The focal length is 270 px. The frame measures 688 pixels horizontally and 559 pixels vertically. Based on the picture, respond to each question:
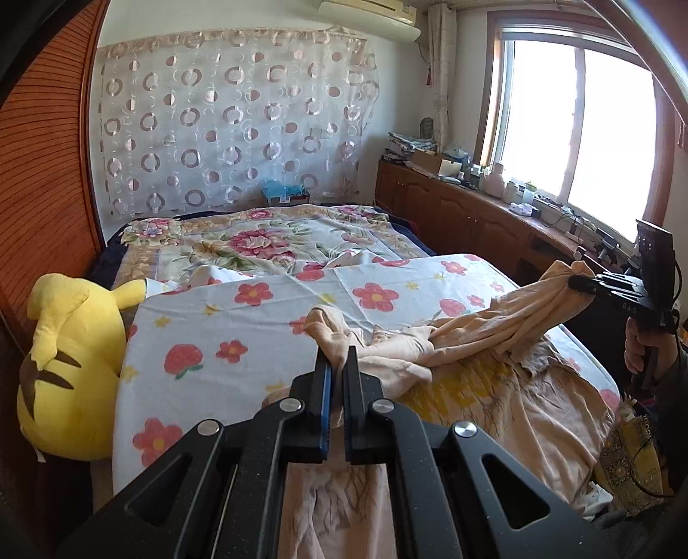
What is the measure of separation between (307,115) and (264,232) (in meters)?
1.191

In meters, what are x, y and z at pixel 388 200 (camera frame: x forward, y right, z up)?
(2.140, 0.435, 0.751)

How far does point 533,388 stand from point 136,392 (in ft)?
1.458

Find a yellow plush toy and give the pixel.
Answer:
(69, 365)

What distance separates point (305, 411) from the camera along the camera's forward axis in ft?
0.241

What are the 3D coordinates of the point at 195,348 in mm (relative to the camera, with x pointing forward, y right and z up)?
(265, -159, -67)

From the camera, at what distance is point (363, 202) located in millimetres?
2299

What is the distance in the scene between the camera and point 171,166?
1.471 meters

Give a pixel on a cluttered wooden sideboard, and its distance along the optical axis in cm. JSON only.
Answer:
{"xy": [473, 202], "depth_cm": 137.8}

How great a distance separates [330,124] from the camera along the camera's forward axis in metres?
1.768

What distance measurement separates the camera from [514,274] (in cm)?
121.0

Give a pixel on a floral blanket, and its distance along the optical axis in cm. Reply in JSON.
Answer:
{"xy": [257, 241], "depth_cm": 106.1}

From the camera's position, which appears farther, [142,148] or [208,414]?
[142,148]

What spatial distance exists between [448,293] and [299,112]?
6.123 ft

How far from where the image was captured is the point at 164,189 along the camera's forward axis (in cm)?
153.4

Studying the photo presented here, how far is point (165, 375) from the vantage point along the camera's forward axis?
0.226 meters

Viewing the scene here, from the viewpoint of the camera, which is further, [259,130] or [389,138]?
[389,138]

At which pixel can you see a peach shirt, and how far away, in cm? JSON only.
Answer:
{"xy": [494, 378], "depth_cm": 25.5}

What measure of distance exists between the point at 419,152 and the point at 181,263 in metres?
1.738

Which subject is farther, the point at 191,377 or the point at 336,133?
the point at 336,133

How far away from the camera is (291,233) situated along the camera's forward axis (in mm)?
1150
